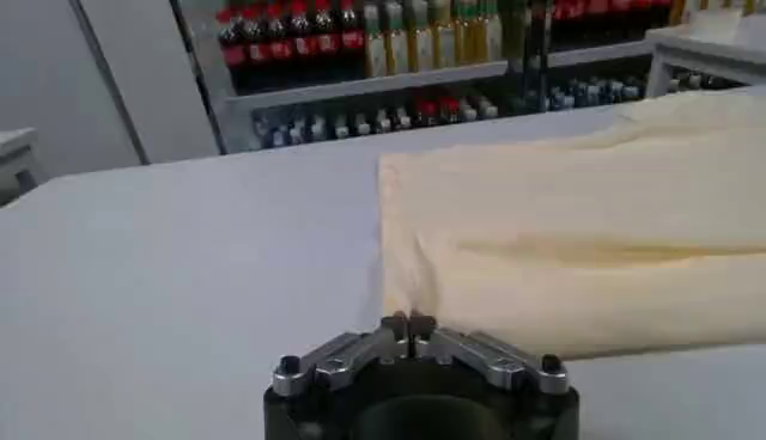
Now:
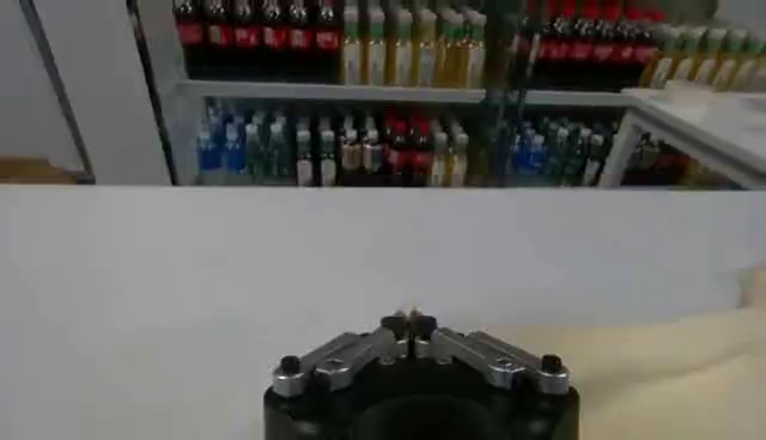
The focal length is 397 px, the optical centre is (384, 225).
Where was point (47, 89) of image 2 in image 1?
[123, 133]
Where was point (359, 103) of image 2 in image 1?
[390, 95]
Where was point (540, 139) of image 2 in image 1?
[570, 100]
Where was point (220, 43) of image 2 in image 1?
[260, 59]
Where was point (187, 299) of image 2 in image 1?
[263, 213]
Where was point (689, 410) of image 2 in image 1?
[688, 230]
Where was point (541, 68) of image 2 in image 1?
[559, 29]
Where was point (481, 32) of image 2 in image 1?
[495, 6]
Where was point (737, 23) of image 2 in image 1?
out of view
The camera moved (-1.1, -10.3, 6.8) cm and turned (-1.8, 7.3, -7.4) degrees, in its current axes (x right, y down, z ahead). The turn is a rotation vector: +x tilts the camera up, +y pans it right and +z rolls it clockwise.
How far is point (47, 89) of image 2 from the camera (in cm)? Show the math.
Match in image 1: (123, 133)
Lens distortion: small
With the camera's turn undone = (123, 133) rotated by (1.8, -7.3, 7.4) degrees = (58, 70)
Disparity in y = 70 − 89 = -19 px
Pixels from centre = 70 − 225 = -155 px
Depth = (focal length × move down − pixels from centre × move ahead) / disparity = (397 × (-10.3) − (-155) × 6.8) / (-19) = (-4089.1 − (-1054)) / (-19) = -3035.1 / (-19) = 159.7 cm
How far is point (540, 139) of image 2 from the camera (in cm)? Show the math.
Match in image 1: (570, 100)
Lens distortion: small
With the camera's turn undone = (570, 100) rotated by (1.8, -7.3, 7.4) degrees = (527, 114)
Disparity in y = 114 − 139 = -25 px
Pixels from centre = 114 − 225 = -111 px
Depth = (focal length × move down − pixels from centre × move ahead) / disparity = (397 × (-10.3) − (-111) × 6.8) / (-25) = (-4089.1 − (-754.8)) / (-25) = -3334.3 / (-25) = 133.4 cm
